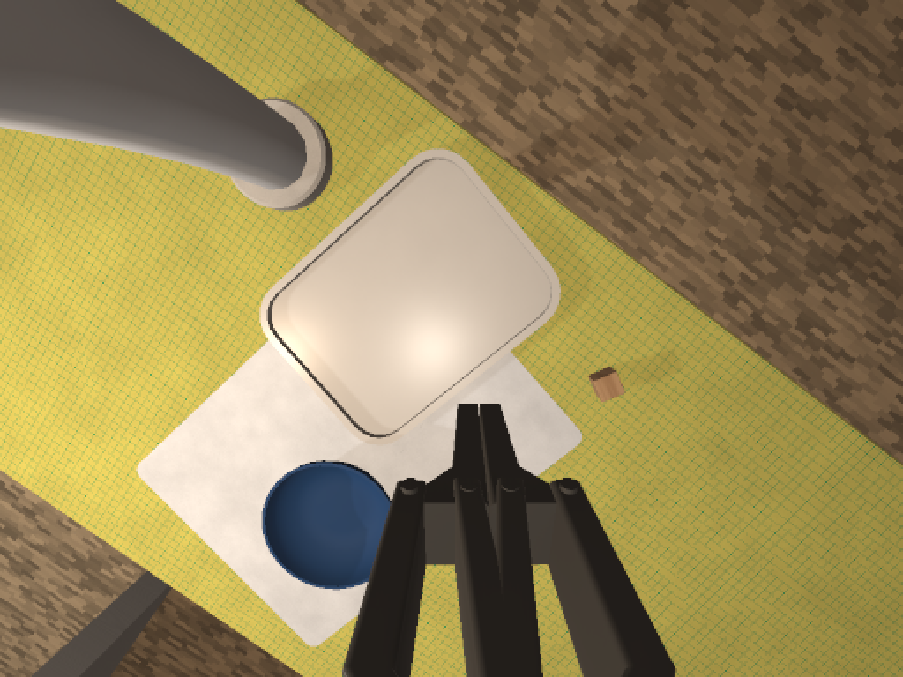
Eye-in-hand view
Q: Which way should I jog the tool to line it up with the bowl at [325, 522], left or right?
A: Left, as far as I can tell.
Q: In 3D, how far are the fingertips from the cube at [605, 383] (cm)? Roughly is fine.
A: It measures 26 centimetres.
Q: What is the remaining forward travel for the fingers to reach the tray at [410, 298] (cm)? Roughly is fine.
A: Approx. 25 centimetres.
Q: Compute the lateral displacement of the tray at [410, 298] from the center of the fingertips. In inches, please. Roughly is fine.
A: Roughly 2 inches left.
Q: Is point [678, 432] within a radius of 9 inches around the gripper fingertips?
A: no
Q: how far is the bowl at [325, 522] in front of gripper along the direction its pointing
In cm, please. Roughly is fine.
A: Something like 20 centimetres.
